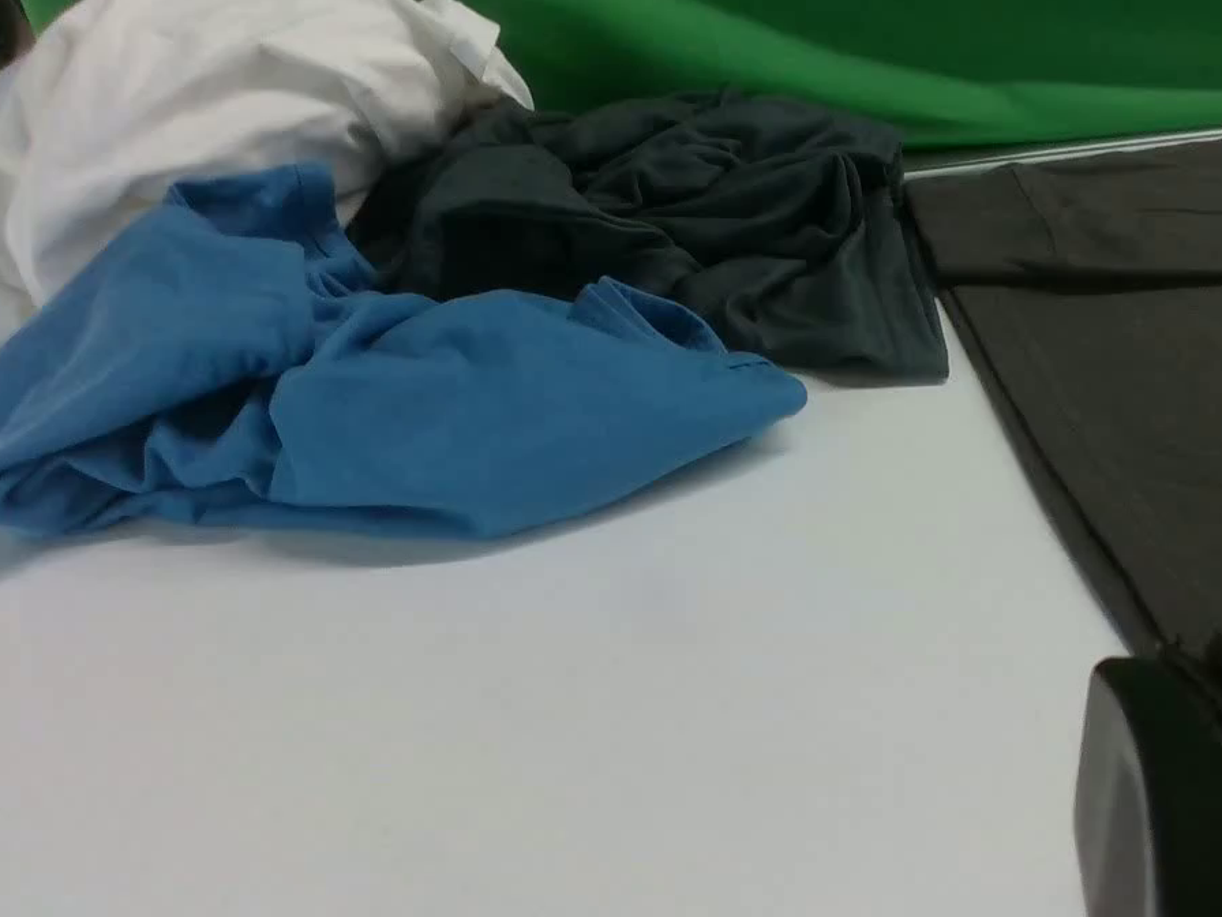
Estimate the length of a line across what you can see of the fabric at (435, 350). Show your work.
Real size: about 26.4 cm
Opposite edges: (2, 348), (744, 353)
Size in the image = sqrt((744 - 2)^2 + (353 - 348)^2) = 742 px
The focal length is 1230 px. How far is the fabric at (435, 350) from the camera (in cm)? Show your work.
Distance = focal length * real size / size in the image = 1230 * 26.4 / 742 = 43.8 cm
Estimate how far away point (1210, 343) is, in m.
0.46
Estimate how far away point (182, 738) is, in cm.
34.0
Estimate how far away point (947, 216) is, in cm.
57.3
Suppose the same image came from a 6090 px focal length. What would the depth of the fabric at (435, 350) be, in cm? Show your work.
Distance = focal length * real size / size in the image = 6090 * 26.4 / 742 = 216.7 cm
